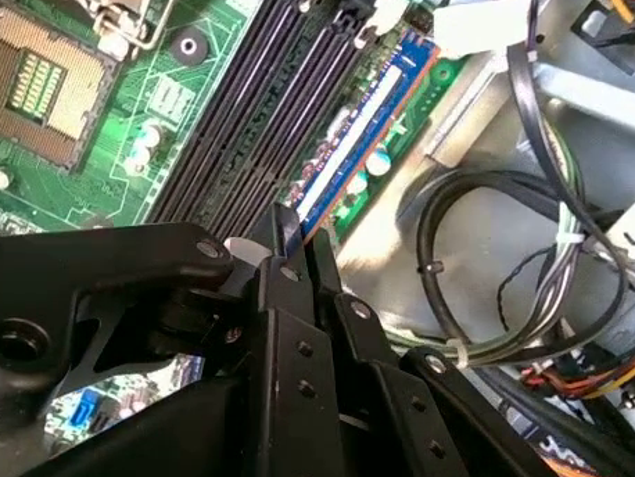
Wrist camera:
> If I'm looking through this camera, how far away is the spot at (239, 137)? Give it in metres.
0.184 m
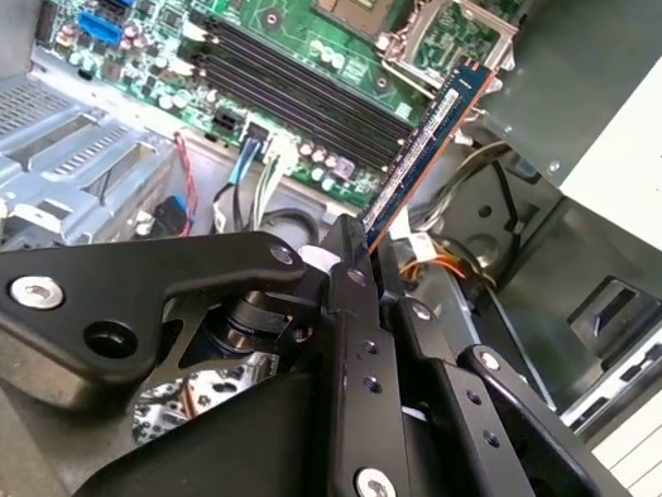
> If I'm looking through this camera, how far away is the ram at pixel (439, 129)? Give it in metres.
0.134 m
